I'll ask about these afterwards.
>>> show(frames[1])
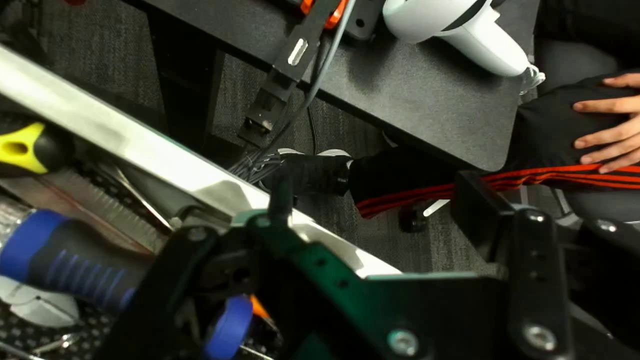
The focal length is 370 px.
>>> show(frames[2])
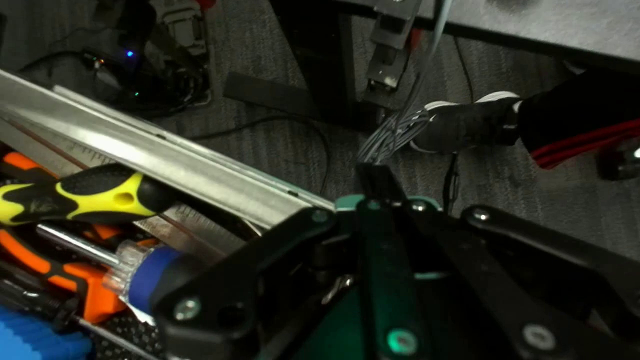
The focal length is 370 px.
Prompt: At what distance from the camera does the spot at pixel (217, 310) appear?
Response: Somewhere near 0.080 metres.

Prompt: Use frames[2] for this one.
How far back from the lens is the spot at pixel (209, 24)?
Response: Depth: 1.198 metres.

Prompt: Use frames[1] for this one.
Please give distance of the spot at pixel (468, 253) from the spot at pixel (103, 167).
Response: Approximately 1.224 metres.

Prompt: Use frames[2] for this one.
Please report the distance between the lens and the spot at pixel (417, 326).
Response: Roughly 0.070 metres from the viewpoint.

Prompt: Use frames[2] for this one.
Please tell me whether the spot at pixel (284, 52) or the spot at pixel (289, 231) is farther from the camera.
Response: The spot at pixel (284, 52) is farther.

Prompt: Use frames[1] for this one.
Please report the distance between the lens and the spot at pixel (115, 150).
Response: That's 0.204 metres.

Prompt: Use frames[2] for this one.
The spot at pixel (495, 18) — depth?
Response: The camera is 0.242 metres from the spot at pixel (495, 18).

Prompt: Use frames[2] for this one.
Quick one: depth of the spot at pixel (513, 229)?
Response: Looks like 0.107 metres.

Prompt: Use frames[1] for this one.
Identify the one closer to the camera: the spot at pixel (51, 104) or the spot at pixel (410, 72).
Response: The spot at pixel (51, 104) sits closer.

